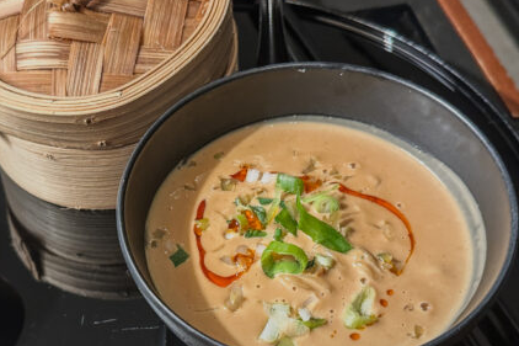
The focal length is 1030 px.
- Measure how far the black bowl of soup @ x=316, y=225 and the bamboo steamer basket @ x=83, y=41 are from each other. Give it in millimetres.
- 131 millimetres.
